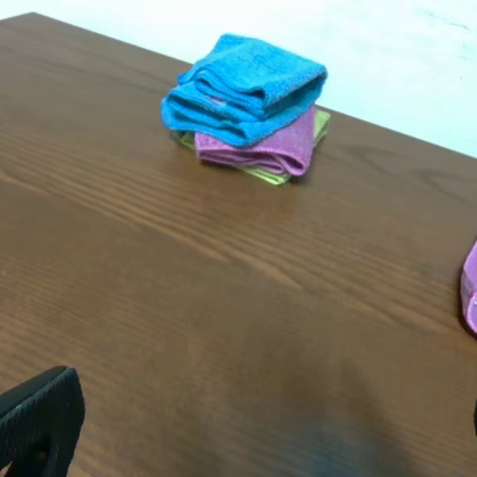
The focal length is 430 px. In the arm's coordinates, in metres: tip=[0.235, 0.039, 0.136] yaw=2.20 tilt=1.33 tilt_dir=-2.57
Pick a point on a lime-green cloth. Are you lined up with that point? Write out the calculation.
Lime-green cloth: pixel (277, 179)
Spot straight below the gripper: below the image
Gap right in the image: about 0.031 m
Gap up in the image: about 0.310 m
Image right, in the arm's axes = (cos(yaw), sin(yaw)) = (cos(2.20), sin(2.20)) = (-0.589, 0.808)
Image up, in the arm's axes = (-sin(yaw), cos(yaw)) = (-0.808, -0.589)
Move = gap right * image right + gap up * image up = 0.031 * (-0.589, 0.808) + 0.310 * (-0.808, -0.589) = (-0.269, -0.158) m
New position = tip + move = (0.235, 0.039) + (-0.269, -0.158) = (-0.034, -0.119) m
Distance to move = sqrt((-0.269)^2 + (-0.158)^2) = 0.312 m
Lined up (within 0.02 m)? 0.312 >= 0.02, so no
